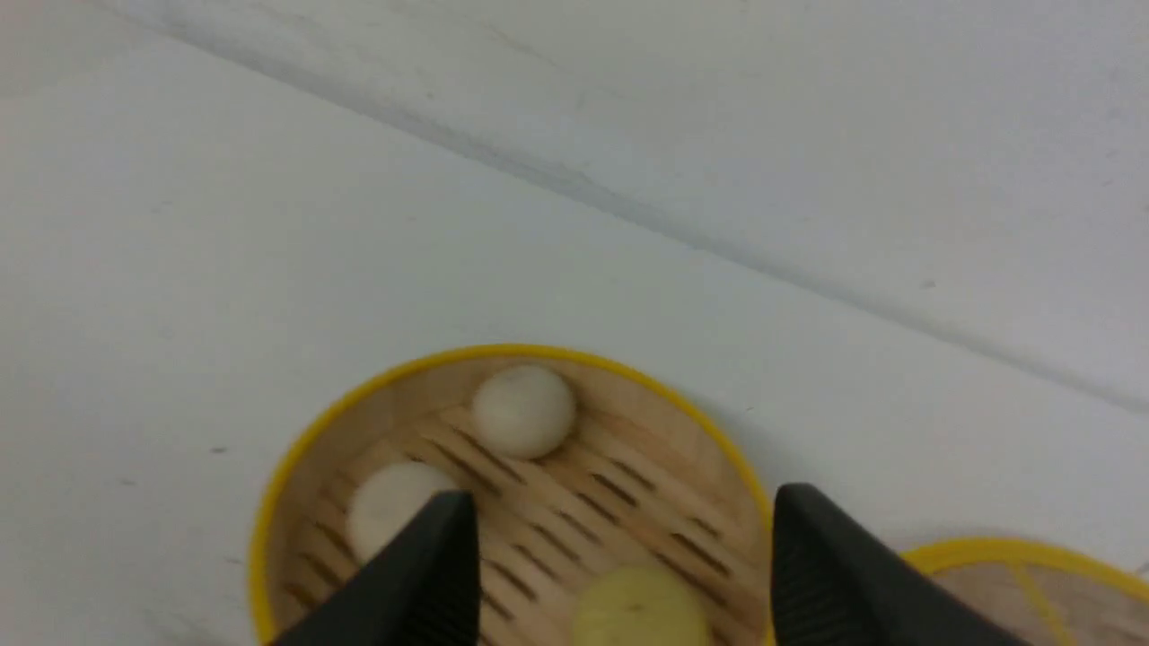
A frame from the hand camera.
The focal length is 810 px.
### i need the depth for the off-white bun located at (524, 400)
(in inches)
15.8 in

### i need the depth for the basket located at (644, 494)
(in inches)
16.1 in

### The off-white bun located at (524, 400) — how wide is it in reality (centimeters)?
5.2 cm

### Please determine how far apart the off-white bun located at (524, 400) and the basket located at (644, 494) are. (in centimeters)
7.7 cm

